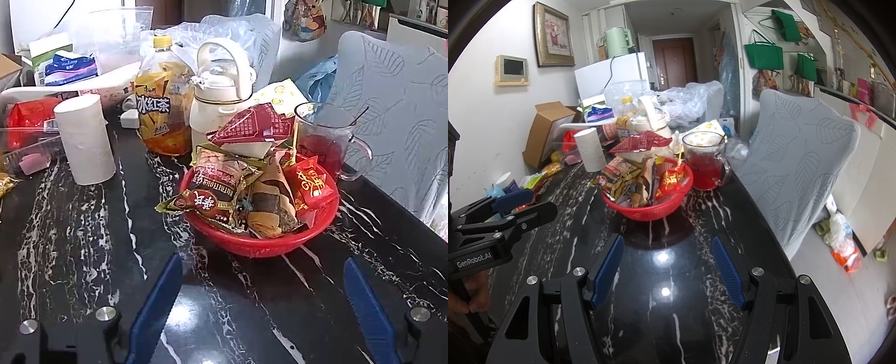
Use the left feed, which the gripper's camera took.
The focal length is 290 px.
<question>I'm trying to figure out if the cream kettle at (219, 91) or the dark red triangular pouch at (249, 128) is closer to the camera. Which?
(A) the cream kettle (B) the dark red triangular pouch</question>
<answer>(B) the dark red triangular pouch</answer>
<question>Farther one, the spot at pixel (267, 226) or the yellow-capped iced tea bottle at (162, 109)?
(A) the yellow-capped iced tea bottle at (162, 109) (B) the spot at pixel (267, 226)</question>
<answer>(A) the yellow-capped iced tea bottle at (162, 109)</answer>
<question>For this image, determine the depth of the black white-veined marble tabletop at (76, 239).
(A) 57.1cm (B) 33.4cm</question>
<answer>(B) 33.4cm</answer>
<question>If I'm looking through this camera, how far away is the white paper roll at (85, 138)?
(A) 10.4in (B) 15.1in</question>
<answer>(B) 15.1in</answer>
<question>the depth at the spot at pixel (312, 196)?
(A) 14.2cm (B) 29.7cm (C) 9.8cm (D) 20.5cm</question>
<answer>(B) 29.7cm</answer>
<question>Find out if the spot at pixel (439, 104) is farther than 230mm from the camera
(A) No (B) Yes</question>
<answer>(B) Yes</answer>
